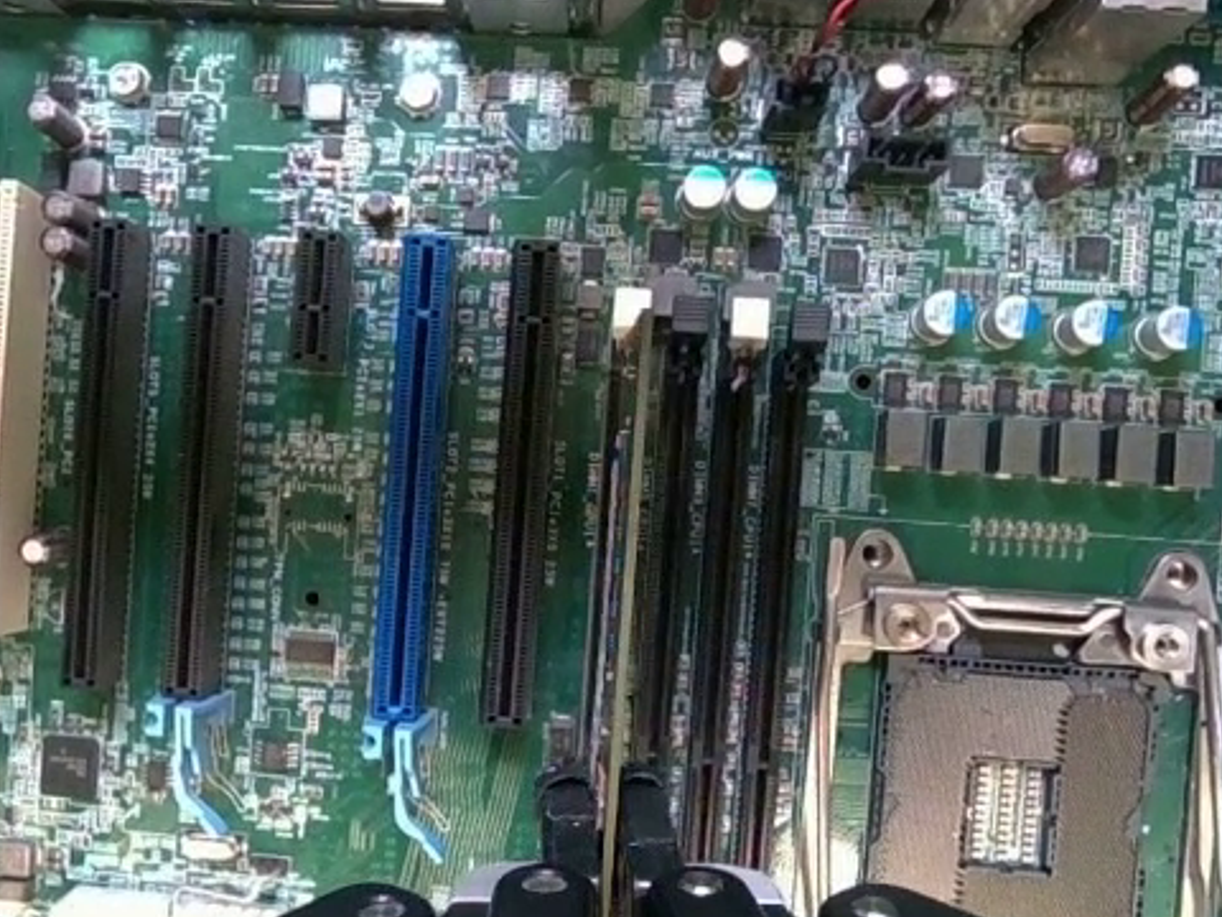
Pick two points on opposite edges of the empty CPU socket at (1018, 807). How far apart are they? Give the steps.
Physical size ≈ 4.8 cm
Endpoints: (880, 794), (1139, 820)
Size in the image = √((1139 − 880)² + (820 − 794)²) = 260 px
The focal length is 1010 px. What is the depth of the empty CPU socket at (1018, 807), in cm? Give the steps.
Depth = focal length × physical size ÷ size in the image = 1010 × 4.8 ÷ 260 = 18.6 cm
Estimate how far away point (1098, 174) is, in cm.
18.8
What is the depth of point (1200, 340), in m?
0.187
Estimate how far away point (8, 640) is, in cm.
20.2
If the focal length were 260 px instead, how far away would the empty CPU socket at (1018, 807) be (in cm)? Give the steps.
Depth = focal length × physical size ÷ size in the image = 260 × 4.8 ÷ 260 = 4.8 cm
